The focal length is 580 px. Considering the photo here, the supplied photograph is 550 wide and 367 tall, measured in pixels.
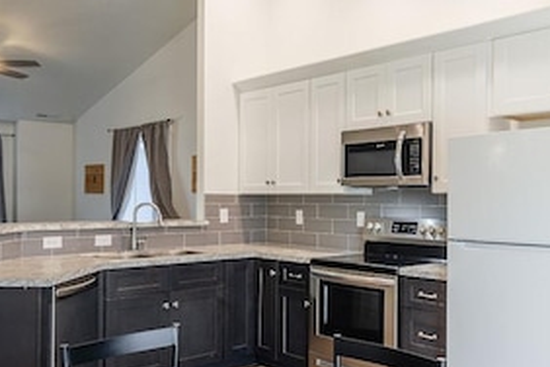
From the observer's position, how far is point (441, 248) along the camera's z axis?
373 cm

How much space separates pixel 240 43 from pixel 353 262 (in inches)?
88.8

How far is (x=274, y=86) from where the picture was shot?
4.66 m

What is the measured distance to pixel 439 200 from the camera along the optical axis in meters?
3.84

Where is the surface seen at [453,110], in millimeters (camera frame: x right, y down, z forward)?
(1108, -449, 3517)

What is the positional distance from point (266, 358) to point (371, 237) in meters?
1.18

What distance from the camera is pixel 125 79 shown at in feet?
24.0

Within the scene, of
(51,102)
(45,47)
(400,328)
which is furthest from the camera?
(51,102)

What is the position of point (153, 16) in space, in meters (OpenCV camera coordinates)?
(-1.20, -1.67, 5.94)

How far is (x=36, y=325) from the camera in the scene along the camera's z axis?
2.94 meters

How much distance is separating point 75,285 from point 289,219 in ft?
6.83

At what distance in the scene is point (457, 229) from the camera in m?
2.96

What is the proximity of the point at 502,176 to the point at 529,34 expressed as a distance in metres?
0.94

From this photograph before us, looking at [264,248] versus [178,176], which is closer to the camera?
[264,248]

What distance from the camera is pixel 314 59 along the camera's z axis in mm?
4774

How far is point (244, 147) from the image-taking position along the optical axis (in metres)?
4.91

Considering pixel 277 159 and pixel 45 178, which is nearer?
pixel 277 159

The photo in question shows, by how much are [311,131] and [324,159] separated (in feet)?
0.83

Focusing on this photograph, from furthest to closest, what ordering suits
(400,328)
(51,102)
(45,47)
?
(51,102) → (45,47) → (400,328)

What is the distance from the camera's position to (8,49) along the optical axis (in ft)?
20.5

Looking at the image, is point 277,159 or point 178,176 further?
point 178,176

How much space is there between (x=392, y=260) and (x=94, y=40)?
4.09 metres

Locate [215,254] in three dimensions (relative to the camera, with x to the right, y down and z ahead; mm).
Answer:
(-416, 516, 4189)
